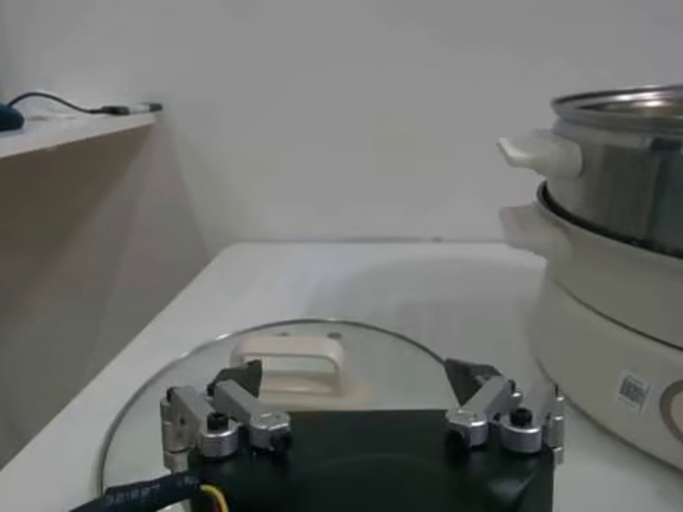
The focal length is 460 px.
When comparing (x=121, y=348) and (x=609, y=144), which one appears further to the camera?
(x=121, y=348)

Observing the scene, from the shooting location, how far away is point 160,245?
76.8 centimetres

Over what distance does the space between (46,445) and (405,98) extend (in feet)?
1.839

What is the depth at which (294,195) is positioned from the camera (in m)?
0.707

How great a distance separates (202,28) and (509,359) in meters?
0.581

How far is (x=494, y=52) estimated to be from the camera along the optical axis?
1.941 feet

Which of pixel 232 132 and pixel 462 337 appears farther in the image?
pixel 232 132

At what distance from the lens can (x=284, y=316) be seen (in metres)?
0.511

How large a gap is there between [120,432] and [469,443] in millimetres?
303

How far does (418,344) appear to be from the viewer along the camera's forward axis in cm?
43.4

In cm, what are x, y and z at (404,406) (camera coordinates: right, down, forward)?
(5.0, 12.1, 36.6)

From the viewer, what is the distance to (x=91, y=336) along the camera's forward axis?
2.808 ft

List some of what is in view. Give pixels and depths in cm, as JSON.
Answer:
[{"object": "steamer", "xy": [661, 195], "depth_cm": 25.1}]

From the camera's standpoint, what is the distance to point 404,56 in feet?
2.001

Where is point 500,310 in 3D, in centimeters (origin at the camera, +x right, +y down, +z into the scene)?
(17.1, 5.9, 49.7)

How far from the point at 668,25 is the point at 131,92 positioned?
720 millimetres

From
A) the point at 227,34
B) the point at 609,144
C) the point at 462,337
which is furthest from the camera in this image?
the point at 227,34

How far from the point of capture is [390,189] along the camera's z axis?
68.2 centimetres
